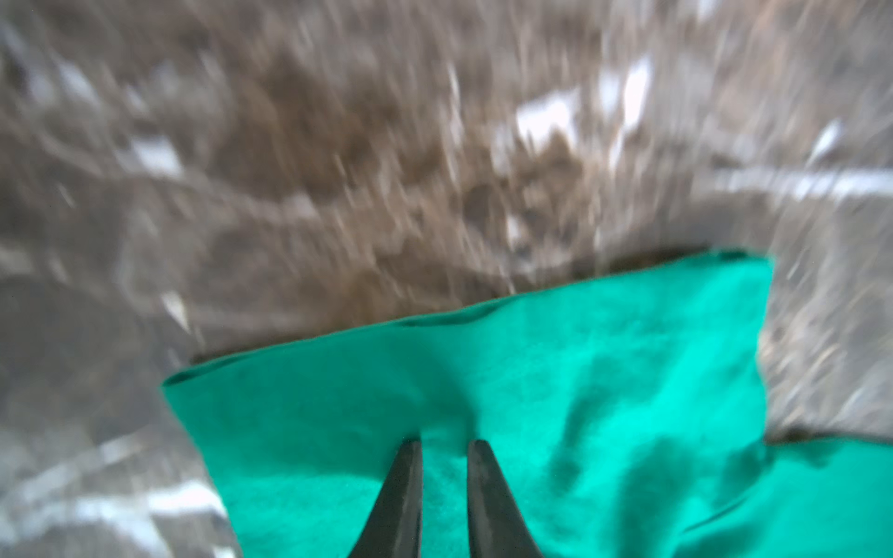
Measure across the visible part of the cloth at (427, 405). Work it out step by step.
Real size ≈ 19.7 cm
Edge pixels: (170, 405), (765, 405)
Apparent size = 765 − 170 = 595 px
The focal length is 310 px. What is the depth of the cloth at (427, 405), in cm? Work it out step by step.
Distance from the camera = focal length × real size ÷ apparent size = 310 × 19.7 ÷ 595 = 10.3 cm
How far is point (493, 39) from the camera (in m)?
0.079
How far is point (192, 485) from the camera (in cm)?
8.6
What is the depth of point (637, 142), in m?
0.092
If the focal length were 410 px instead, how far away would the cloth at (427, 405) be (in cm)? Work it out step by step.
Distance from the camera = focal length × real size ÷ apparent size = 410 × 19.7 ÷ 595 = 13.6 cm
